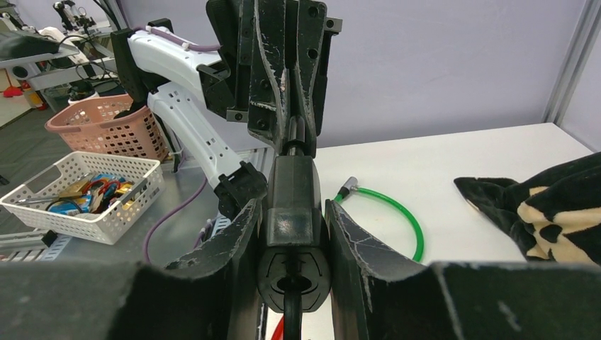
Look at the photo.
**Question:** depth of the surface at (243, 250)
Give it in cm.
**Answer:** Approximately 8.6 cm

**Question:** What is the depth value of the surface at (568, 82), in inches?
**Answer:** Approximately 28.6 in

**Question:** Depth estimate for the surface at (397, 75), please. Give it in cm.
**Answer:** Approximately 75.0 cm

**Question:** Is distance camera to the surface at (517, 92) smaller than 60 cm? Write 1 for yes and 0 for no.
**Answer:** 0

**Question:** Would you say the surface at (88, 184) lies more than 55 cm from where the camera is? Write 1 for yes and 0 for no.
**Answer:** 1

